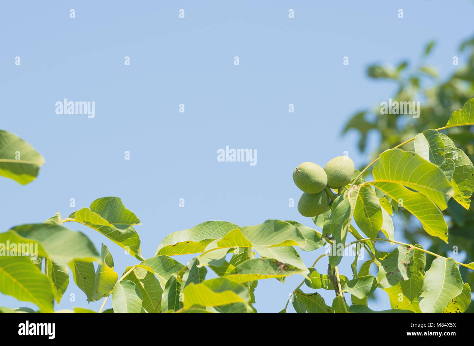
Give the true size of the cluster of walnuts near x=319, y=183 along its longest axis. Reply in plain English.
Roughly 0.100 m.

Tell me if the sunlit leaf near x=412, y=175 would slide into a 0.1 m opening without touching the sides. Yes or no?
yes

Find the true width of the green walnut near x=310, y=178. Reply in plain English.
Approximately 0.042 m.

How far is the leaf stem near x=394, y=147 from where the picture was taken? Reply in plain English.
Roughly 0.907 m.

